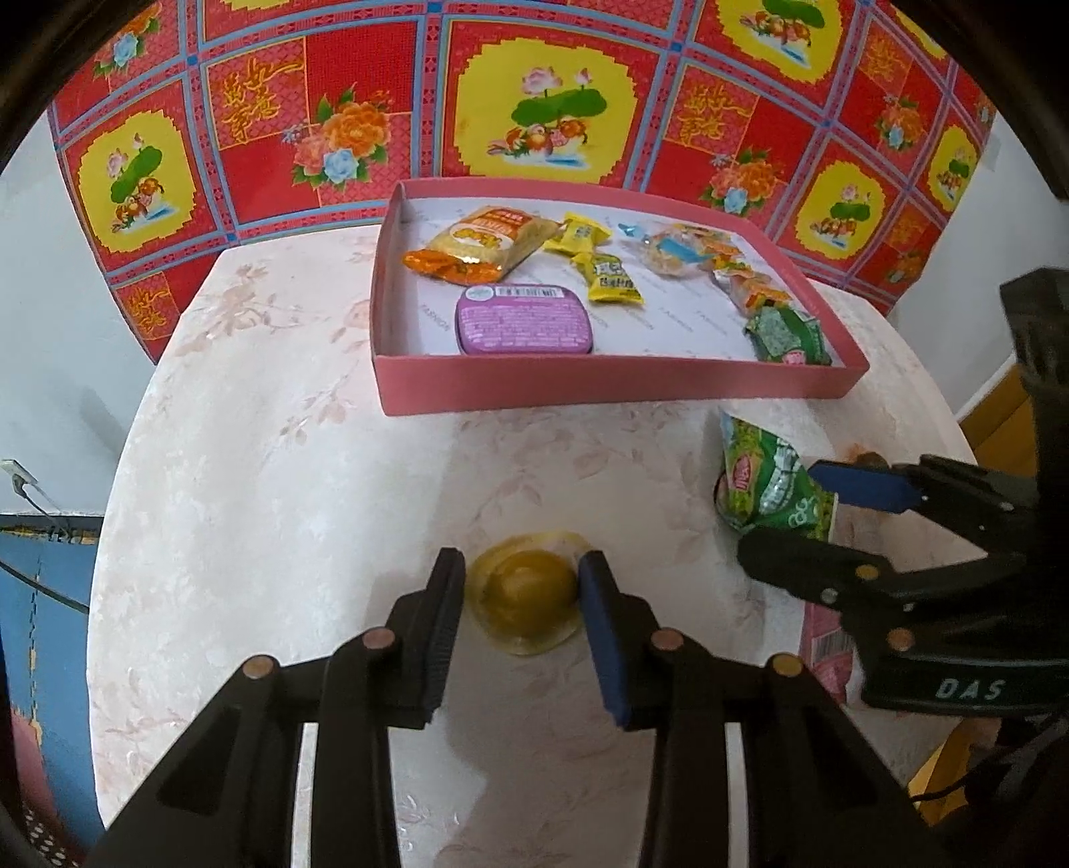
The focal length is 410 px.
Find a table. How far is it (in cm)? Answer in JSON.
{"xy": [268, 435], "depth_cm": 14.3}
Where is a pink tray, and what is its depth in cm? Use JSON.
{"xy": [602, 388], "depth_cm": 16.1}
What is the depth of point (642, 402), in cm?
17.8
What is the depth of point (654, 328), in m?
0.206
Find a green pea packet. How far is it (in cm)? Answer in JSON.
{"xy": [769, 488], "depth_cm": 12.9}
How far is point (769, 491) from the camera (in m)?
0.128
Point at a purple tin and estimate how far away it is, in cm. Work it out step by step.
Position in the image: (523, 319)
Edges: (454, 320), (589, 320)
Apparent size = 589 - 454 = 135 px
Real size ≈ 5.9 cm
Depth = focal length × real size / apparent size = 410 × 5.9 / 135 = 17.9 cm
